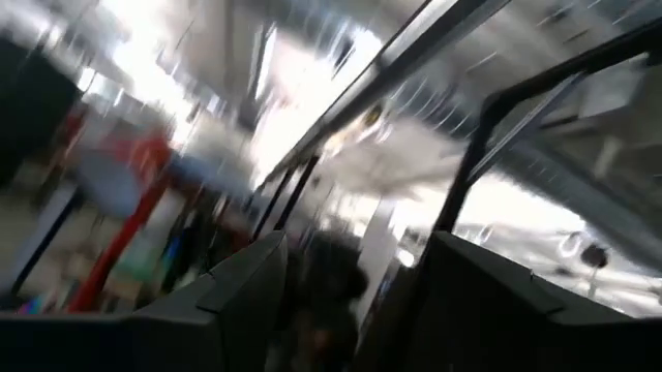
The scene depth at pixel (477, 327) is 0.08 m.
Looking at pixel (563, 303) and pixel (164, 284), what sits nearer the lens is pixel (563, 303).
Pixel (641, 80) sits 1.48 m from the camera.
Of pixel (563, 202) and pixel (617, 88), the one sitting further away is pixel (563, 202).
The z-distance from the camera to pixel (231, 268) is 0.07 m.
Measured point to point, pixel (563, 202) and pixel (231, 268) are 3.50 m apart.
The real-world distance between pixel (641, 80) and pixel (617, 88) is approximately 0.17 m.
